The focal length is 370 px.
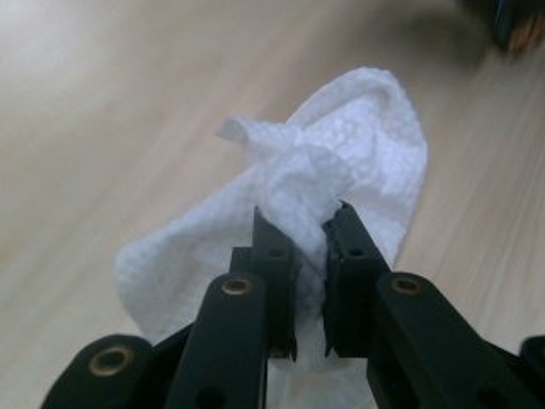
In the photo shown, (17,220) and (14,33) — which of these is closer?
(17,220)

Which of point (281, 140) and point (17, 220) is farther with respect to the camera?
point (17, 220)

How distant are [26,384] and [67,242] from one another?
0.160 ft

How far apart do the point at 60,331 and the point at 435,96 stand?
192 millimetres

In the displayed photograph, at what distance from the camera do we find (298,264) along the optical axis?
0.285 feet

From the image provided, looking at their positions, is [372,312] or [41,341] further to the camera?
[41,341]

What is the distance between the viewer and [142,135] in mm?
161

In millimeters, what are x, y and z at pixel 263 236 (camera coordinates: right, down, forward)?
(-2, 7, 83)

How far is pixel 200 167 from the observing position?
15.7 centimetres

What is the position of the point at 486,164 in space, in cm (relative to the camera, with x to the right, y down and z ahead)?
(9.8, -1.8, 17.1)

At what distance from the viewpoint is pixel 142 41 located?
0.603ft

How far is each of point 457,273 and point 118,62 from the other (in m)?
0.18

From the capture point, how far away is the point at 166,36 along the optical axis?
0.19 m

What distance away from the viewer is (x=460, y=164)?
0.17 metres

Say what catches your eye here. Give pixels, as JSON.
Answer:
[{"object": "white wipe", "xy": [348, 138]}]

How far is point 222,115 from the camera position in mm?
169

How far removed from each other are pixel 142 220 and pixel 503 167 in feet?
0.53

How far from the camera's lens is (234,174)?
0.16m
